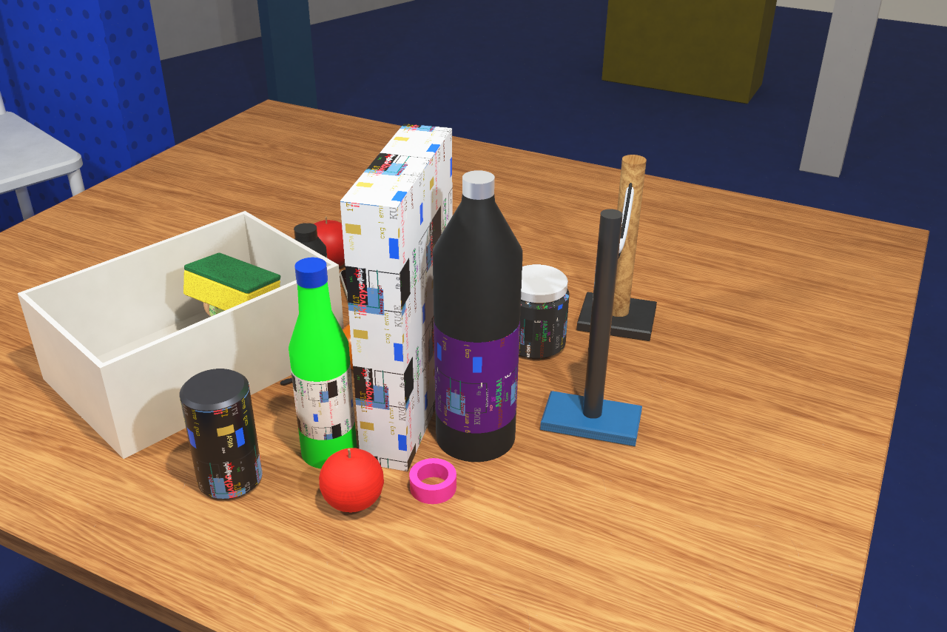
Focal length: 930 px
Prompt: Looking at this photo, what's the depth of the point at (79, 275), in centimeters? Number only.
Response: 108.9

Prompt: quick q: the point at (163, 99) under 500 centimeters from the cam? (yes/no)
Response: Yes

Prompt: I'm trying to figure out if the bottle at (320, 369) or the sponge at (226, 281) is closer to the camera. Which?
Response: bottle

Prompt: Depth estimate for the jar at (543, 311), please. I need it in centimeters. Number only.
Response: 111.2

Prompt: How far from the camera would you say the point at (891, 628) is, in centimeters? Number only.
Response: 156.2

